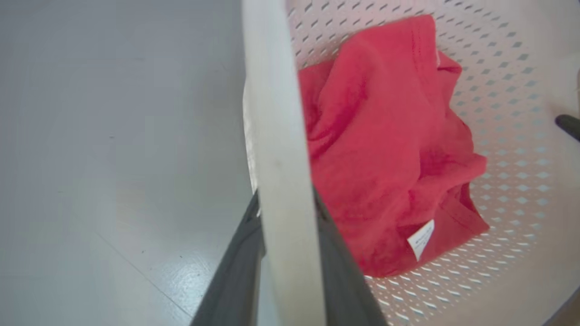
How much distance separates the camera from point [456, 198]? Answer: About 7.5 inches
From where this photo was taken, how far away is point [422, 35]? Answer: About 5.9 inches
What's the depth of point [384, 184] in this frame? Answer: About 5.6 inches
